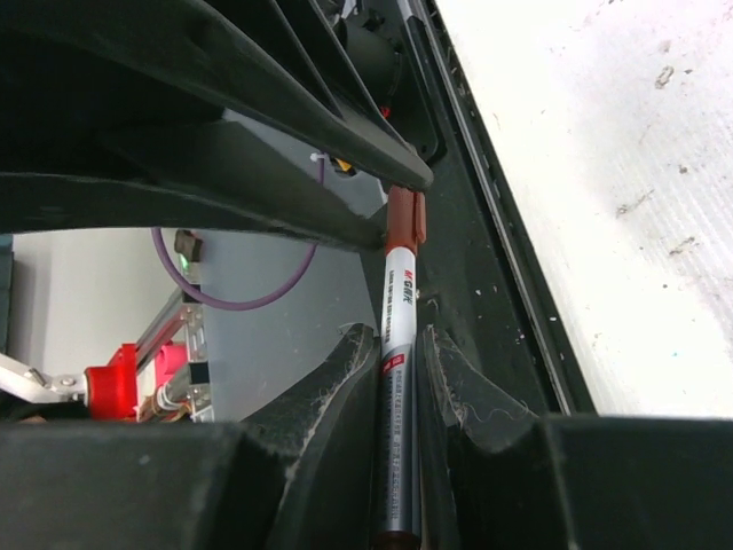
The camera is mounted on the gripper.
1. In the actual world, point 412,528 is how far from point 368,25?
44.8 cm.
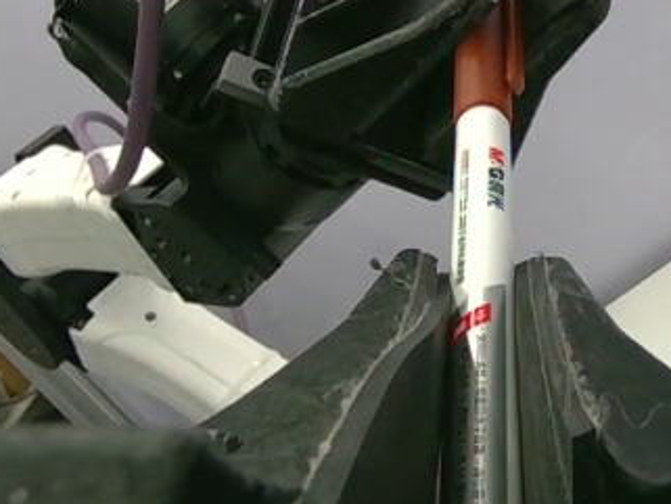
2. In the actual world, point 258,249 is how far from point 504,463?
26.1 cm.
